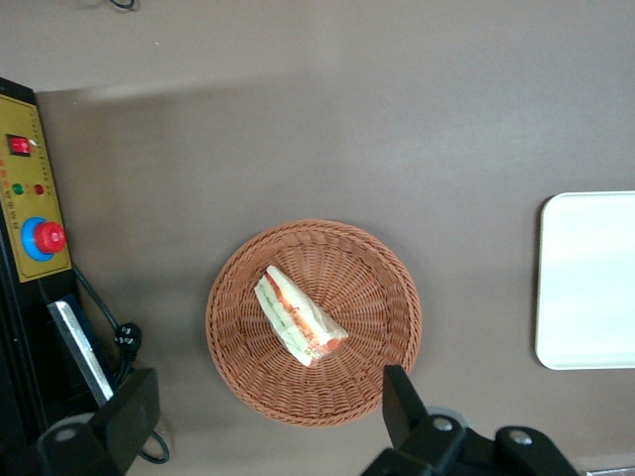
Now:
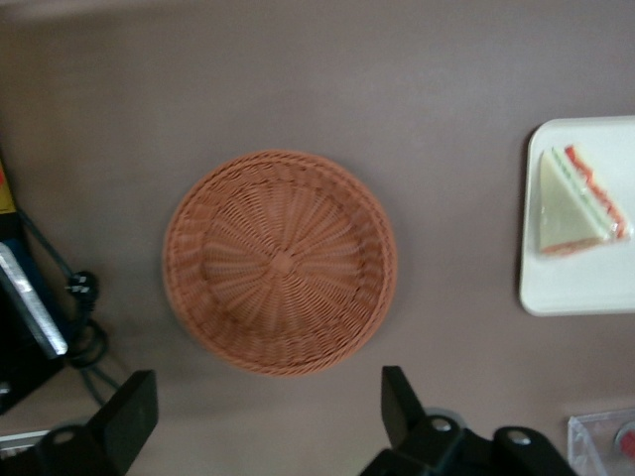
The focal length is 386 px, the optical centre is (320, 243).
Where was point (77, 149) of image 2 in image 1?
[130, 212]
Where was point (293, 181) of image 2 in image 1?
[326, 245]
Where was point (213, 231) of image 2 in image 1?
[251, 288]
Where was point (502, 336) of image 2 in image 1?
[519, 390]
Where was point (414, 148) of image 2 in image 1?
[436, 215]
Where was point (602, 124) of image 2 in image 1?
[608, 196]
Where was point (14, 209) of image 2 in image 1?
[70, 266]
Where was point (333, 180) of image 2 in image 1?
[364, 247]
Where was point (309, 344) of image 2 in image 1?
[337, 396]
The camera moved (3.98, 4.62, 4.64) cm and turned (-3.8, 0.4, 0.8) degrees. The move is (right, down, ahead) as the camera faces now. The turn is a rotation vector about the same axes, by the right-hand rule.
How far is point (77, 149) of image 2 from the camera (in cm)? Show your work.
Same point in image 1: (130, 212)
Lens distortion: small
Without the rotation = (130, 212) rotated by (3.8, -0.4, -0.8) degrees = (125, 189)
Parallax in x = 125 − 77 = 48 px
Pixels from centre = 125 − 320 = -195 px
Depth = (focal length × move right − pixels from centre × move ahead) / parallax = (386 × 3.98 − (-195) × 4.64) / 48 = (1536.28 − (-904.8)) / 48 = 2441.08 / 48 = 50.9 cm
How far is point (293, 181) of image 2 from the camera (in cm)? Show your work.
Same point in image 1: (326, 245)
Lens distortion: small
Without the rotation = (326, 245) rotated by (3.8, -0.4, -0.8) degrees = (323, 219)
Parallax in y = 219 − 181 = 38 px
Pixels from centre = 219 − 243 = -24 px
Depth = (focal length × move down − pixels from centre × move ahead) / parallax = (386 × 4.62 − (-24) × 4.64) / 38 = (1783.32 − (-111.36)) / 38 = 1894.68 / 38 = 49.9 cm
